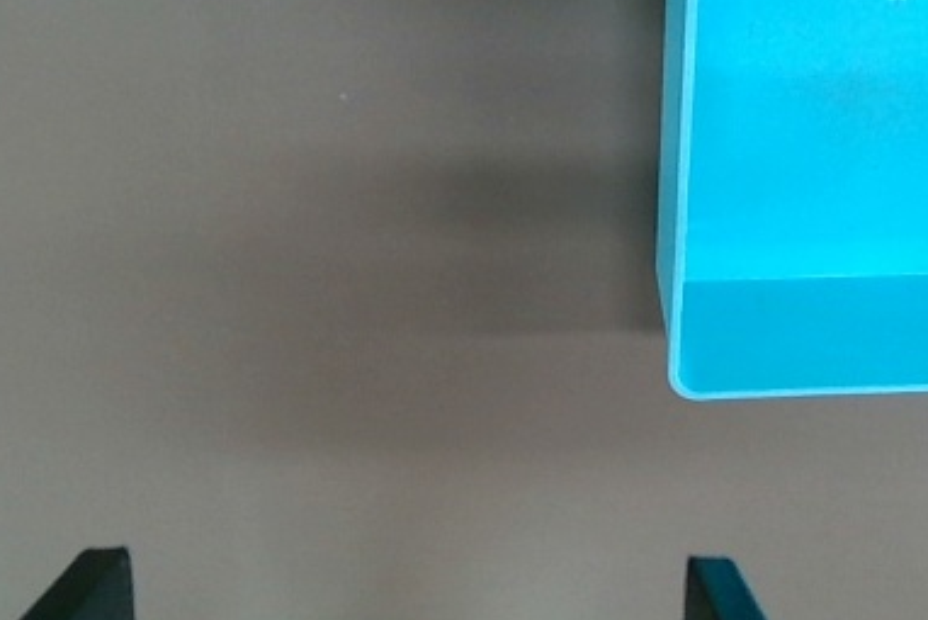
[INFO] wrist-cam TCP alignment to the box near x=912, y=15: right by 22.4 cm and up by 13.3 cm
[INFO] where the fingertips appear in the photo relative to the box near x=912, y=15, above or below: below
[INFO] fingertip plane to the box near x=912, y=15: 30.7 cm
